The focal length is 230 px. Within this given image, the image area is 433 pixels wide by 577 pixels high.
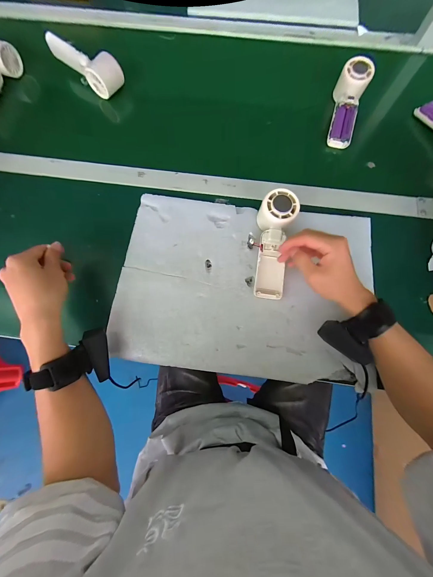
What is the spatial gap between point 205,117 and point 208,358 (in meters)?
0.582

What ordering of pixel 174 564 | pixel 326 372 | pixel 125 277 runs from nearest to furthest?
pixel 174 564, pixel 326 372, pixel 125 277

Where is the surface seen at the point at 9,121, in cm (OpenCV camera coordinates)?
(-46.3, -37.4, 51.7)

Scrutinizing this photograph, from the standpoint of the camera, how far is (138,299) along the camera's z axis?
0.366 meters

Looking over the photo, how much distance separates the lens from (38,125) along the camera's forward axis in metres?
0.561

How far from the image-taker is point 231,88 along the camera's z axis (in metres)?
0.553

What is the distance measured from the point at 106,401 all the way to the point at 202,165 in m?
0.740

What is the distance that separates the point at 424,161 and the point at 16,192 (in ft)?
2.655

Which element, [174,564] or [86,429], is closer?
[174,564]

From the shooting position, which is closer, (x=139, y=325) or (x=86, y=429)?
(x=86, y=429)

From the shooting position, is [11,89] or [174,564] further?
[11,89]

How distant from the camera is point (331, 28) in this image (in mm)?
518

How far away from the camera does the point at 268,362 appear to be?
338 millimetres

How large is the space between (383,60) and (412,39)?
56 millimetres

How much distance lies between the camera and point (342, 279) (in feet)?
0.954

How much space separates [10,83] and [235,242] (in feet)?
2.028

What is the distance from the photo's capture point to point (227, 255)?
38.9cm

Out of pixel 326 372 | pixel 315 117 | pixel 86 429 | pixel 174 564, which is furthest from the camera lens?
pixel 315 117

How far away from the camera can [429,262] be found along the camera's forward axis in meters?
0.384

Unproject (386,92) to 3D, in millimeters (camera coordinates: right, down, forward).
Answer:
(446, -513, 605)

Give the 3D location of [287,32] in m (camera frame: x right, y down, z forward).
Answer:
(0.164, -0.597, 0.537)

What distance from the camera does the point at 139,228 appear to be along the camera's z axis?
1.303 feet

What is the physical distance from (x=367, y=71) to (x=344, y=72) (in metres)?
0.040
